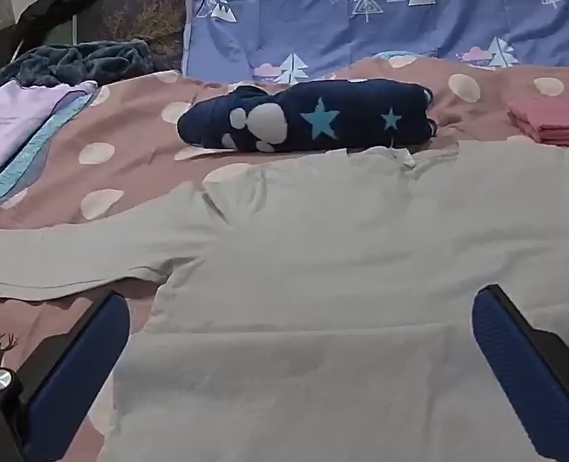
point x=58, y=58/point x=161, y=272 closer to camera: Point x=161, y=272.
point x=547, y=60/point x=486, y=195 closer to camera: Point x=486, y=195.
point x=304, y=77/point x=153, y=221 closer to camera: Point x=153, y=221.
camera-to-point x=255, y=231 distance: 16.5 inches.
